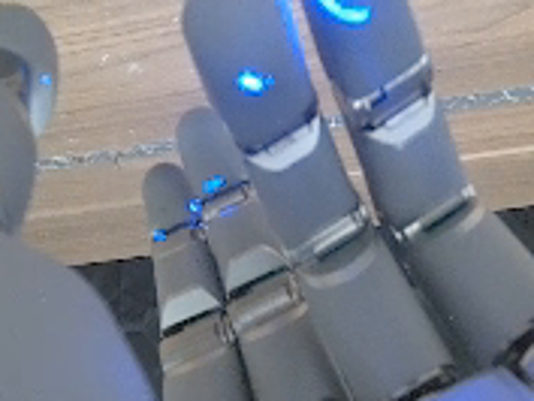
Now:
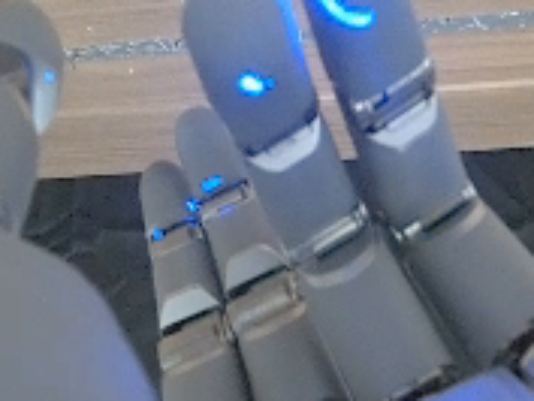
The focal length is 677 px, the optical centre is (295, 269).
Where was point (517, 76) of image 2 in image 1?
out of view
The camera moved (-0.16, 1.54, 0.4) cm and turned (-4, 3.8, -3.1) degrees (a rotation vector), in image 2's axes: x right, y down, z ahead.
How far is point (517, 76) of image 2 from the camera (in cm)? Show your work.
Match in image 1: out of view, so can't triangulate
Depth ≈ 43.8 cm
